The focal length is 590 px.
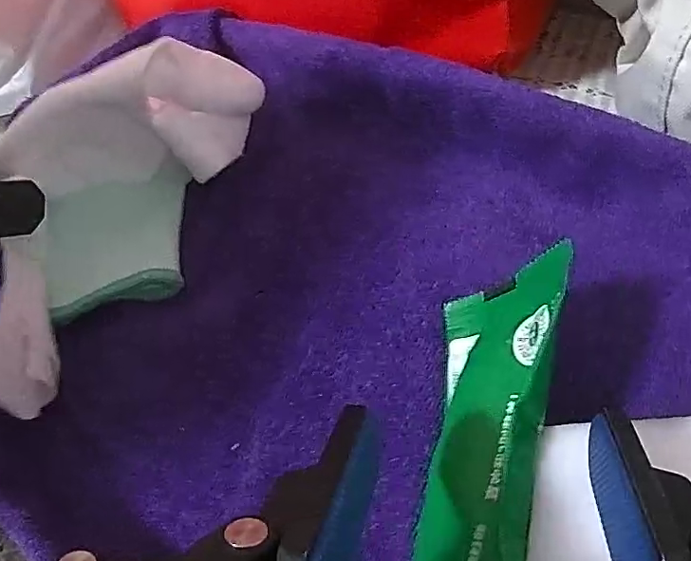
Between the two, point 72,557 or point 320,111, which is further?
point 320,111

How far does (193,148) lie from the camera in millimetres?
215

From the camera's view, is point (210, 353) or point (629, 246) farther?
point (210, 353)

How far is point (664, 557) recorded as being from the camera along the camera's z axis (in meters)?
0.065

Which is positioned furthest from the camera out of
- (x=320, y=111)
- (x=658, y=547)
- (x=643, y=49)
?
(x=320, y=111)

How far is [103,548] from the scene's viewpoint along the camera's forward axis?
0.525ft

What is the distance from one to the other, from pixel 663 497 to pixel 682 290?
0.106 m

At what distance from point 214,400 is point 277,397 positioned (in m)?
0.023

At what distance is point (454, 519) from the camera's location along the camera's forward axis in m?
0.127

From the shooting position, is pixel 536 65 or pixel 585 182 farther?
pixel 536 65

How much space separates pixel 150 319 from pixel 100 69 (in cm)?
9.1

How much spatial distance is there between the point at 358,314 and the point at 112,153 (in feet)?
0.368

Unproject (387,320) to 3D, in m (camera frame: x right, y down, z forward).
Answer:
(0.014, 0.013, 0.189)

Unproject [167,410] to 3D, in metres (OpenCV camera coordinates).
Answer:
(-0.062, 0.043, 0.190)

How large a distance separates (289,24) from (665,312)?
197 mm

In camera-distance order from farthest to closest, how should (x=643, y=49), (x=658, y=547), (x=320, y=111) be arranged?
(x=320, y=111) → (x=643, y=49) → (x=658, y=547)

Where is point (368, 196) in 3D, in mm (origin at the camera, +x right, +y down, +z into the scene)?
(8, -31, 217)

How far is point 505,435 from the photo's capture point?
132 mm

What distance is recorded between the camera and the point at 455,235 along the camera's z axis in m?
0.198

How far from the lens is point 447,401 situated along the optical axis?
16.4 cm

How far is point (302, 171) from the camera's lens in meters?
0.231

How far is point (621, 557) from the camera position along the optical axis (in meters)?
0.080

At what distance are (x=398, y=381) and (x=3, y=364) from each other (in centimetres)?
14.1
